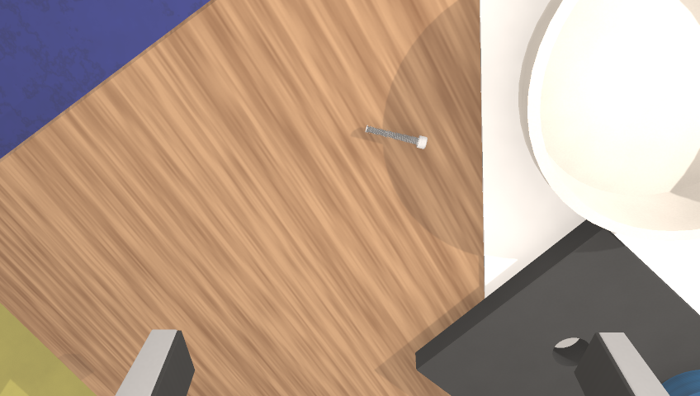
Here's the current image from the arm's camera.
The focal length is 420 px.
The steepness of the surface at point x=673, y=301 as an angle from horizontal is 0°.
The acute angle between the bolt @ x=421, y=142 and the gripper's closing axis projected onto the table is 12°.
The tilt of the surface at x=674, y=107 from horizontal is 0°.
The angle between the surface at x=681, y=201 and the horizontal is 76°.
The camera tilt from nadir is 24°.
